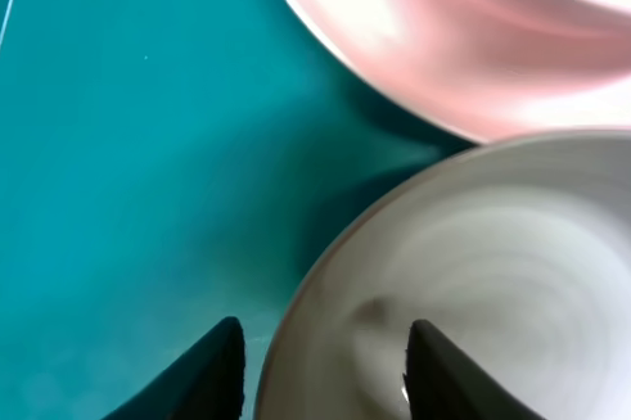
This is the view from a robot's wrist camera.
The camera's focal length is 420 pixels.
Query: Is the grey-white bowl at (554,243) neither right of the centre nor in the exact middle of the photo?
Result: no
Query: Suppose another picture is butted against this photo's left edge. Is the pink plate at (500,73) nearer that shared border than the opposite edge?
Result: no
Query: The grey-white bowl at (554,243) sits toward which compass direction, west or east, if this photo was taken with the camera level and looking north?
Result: east
